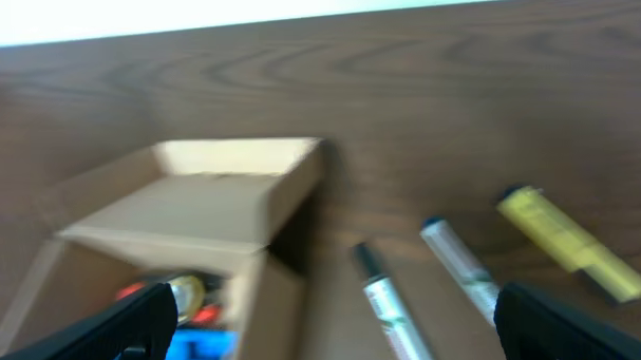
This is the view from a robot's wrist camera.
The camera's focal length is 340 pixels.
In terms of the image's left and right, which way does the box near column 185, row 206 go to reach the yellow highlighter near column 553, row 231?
right
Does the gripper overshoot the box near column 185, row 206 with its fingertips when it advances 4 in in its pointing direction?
no
